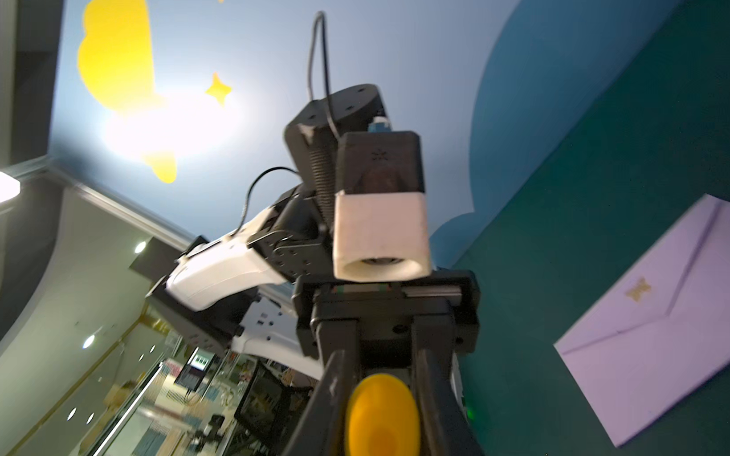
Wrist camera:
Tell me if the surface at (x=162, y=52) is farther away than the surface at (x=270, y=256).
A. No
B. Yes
B
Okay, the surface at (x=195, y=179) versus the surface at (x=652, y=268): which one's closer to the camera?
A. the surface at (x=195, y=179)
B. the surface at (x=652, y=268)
B
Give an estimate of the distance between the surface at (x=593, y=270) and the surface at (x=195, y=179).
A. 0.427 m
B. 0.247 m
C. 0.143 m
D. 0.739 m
D
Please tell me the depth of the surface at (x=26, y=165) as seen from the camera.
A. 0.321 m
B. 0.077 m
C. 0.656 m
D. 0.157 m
C
